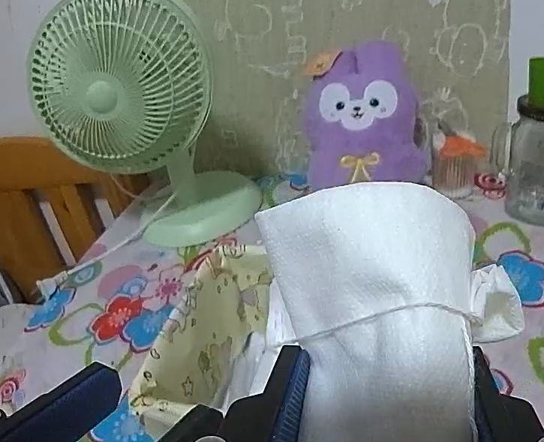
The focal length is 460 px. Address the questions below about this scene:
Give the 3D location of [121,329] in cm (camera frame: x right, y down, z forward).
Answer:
(-16.2, 10.9, 46.1)

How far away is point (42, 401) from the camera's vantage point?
0.396 ft

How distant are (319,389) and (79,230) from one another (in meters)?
0.834

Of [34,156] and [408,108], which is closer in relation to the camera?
[408,108]

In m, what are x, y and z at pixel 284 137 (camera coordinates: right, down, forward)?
(0.016, -0.120, 0.664)

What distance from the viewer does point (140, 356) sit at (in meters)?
0.420

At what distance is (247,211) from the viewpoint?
0.601m

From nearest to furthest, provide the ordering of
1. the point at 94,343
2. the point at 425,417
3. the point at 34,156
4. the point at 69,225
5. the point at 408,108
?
the point at 425,417, the point at 94,343, the point at 408,108, the point at 34,156, the point at 69,225

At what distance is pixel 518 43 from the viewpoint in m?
0.492

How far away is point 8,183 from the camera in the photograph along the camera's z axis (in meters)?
0.838

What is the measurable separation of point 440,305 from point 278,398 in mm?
40

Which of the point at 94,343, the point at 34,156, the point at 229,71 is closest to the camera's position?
the point at 94,343

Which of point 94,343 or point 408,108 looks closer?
point 94,343

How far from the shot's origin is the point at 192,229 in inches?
22.64

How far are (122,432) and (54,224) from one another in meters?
0.665

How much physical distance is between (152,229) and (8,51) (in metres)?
0.483

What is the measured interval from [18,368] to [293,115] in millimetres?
480

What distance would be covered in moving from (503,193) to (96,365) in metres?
0.538

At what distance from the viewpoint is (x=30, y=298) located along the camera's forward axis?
1.027 meters

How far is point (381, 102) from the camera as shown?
0.508 metres

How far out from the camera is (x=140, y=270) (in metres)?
0.545

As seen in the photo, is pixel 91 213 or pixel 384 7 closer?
pixel 384 7

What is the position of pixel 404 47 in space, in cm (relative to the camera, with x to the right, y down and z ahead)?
(16.1, -22.4, 54.5)
